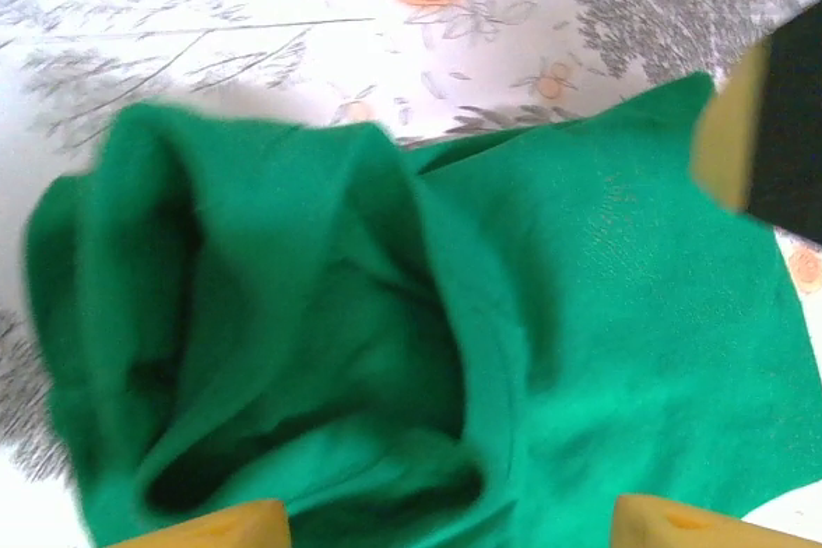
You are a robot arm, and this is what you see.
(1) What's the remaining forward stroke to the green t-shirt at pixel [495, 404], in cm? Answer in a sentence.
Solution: Moving straight along its axis, the tool tip reaches the level of the green t-shirt at pixel [495, 404] after 6.2 centimetres.
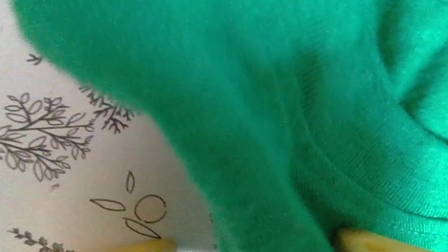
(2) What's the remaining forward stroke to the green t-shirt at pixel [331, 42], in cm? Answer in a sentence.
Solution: Moving straight along its axis, the tool tip reaches the level of the green t-shirt at pixel [331, 42] after 1.6 centimetres.
